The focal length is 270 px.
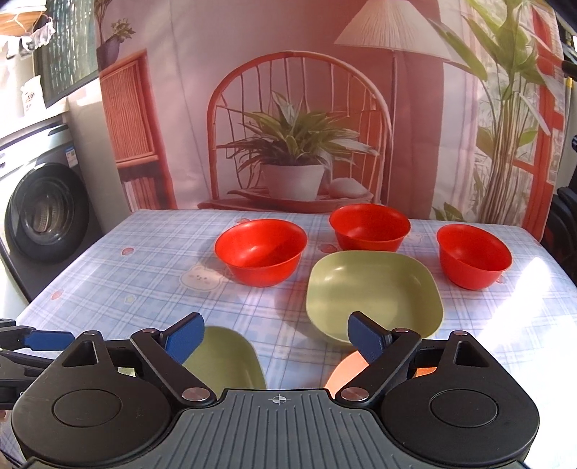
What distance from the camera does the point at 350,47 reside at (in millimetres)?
416

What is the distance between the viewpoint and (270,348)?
0.897 feet

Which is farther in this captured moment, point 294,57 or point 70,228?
point 70,228

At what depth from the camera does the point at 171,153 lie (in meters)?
0.64

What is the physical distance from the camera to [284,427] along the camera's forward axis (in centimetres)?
4.7

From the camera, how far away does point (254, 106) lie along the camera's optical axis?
0.54 metres

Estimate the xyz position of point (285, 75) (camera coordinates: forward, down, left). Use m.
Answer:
(0.482, -0.373, -0.015)

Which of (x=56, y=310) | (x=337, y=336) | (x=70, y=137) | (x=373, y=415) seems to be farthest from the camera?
(x=70, y=137)

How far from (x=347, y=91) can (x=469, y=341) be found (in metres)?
0.55

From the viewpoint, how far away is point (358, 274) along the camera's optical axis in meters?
0.34

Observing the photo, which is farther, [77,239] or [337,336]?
[77,239]

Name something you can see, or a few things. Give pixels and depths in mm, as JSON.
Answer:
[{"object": "green plate", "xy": [372, 294], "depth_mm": 319}]

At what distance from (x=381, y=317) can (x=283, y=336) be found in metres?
0.12

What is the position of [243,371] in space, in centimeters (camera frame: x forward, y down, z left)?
(22.8, 10.9, 3.2)

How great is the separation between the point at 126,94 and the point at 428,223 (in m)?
0.80

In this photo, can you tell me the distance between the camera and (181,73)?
1.672 feet

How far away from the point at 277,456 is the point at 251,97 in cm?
61.7

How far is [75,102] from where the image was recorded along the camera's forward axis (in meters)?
0.96
